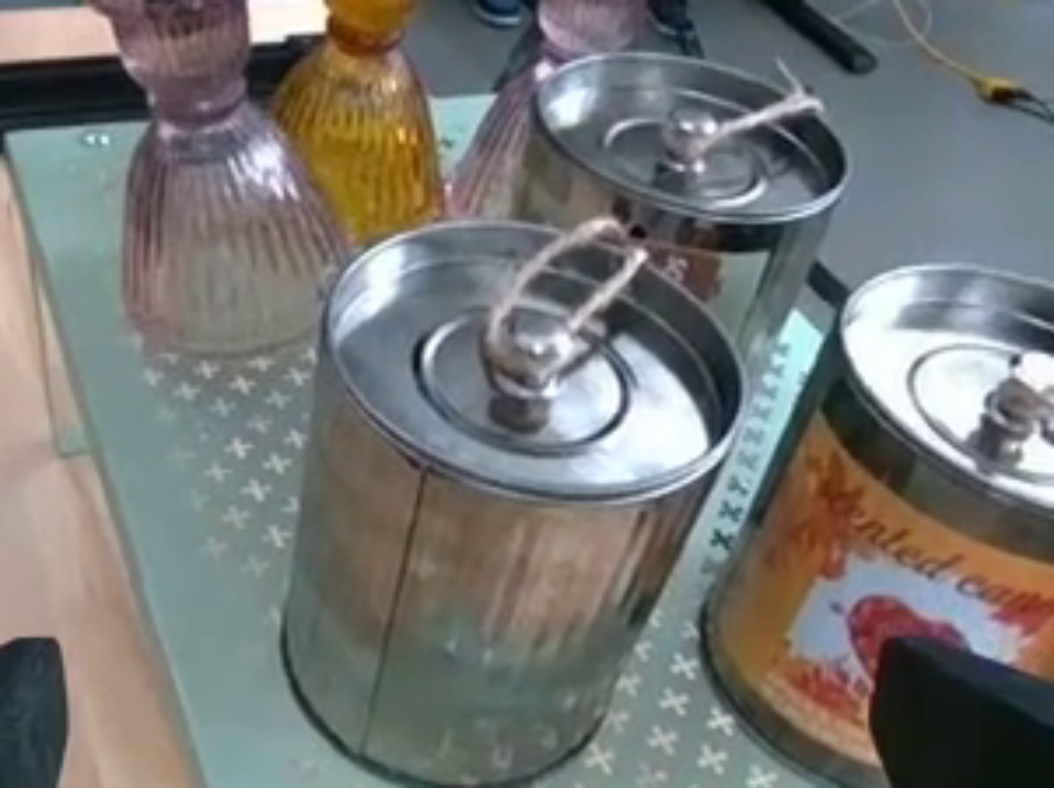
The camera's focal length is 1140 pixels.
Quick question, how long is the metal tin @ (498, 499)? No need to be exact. Roughly 4 in
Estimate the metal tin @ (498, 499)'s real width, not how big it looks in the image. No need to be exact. Roughly 3 in
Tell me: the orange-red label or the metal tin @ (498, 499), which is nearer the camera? The metal tin
